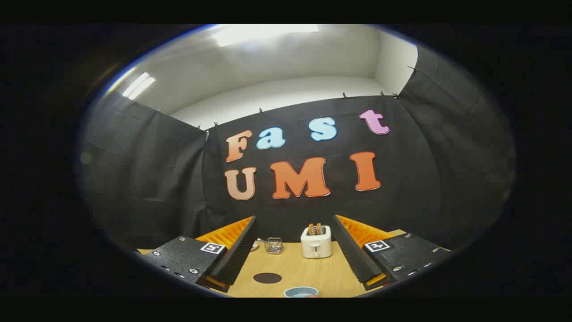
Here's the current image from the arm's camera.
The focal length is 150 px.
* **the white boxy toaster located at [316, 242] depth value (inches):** 21.2
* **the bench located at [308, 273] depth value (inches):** 17.1
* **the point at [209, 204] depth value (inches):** 51.2
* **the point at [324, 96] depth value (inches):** 51.5
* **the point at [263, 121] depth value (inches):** 48.8
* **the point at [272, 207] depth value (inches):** 40.4
